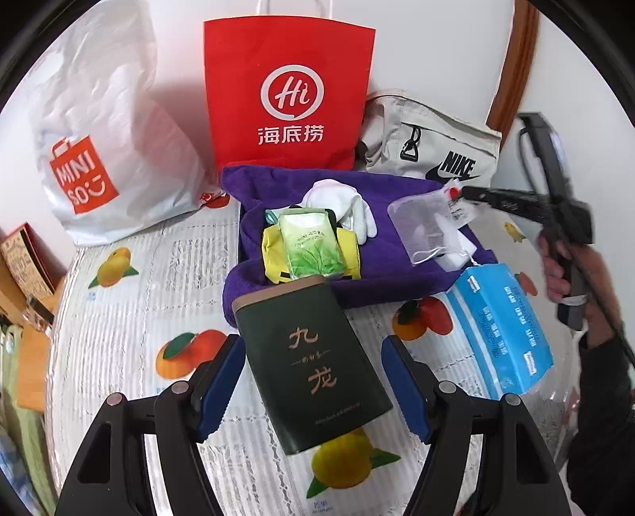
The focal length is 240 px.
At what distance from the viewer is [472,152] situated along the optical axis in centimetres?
36.0

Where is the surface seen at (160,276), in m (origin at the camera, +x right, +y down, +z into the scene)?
(-0.183, 0.001, 0.251)

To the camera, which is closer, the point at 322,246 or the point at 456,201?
the point at 322,246

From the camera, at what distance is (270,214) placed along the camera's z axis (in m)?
0.300

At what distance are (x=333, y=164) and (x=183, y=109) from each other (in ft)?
0.931

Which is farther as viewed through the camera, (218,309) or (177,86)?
(177,86)

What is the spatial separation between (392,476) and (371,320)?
0.161 meters

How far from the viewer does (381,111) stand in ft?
1.101

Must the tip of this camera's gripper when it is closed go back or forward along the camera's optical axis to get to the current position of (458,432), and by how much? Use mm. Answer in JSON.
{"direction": "back", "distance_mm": 79}

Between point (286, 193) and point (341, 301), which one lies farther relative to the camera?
point (286, 193)

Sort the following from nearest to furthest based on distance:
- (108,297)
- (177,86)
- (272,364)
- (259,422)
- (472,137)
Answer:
(272,364) < (259,422) < (108,297) < (177,86) < (472,137)

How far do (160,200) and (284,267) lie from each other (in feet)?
0.632

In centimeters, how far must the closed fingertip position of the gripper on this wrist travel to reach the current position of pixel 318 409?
4.9

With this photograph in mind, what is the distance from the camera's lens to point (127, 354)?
0.624 feet

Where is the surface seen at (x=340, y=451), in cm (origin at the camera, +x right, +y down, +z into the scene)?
(2.3, 14.9, 16.8)

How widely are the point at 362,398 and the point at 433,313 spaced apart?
6.53 inches

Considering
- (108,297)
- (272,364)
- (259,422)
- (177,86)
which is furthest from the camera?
(177,86)

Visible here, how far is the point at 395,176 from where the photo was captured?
1.223ft

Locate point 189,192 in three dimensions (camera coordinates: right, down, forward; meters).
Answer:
(-0.172, -0.116, 0.293)

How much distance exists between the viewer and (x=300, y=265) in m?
0.225

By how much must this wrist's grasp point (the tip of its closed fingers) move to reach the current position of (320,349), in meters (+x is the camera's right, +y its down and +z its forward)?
(0.005, 0.015, 0.030)

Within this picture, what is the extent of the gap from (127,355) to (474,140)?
649 mm

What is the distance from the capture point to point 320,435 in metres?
0.127

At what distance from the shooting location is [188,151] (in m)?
0.272

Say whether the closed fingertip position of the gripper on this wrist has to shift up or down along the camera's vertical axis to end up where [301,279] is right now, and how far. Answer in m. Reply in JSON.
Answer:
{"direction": "up", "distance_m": 0.032}

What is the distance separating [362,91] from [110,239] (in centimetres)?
42.8

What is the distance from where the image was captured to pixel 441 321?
0.255 metres
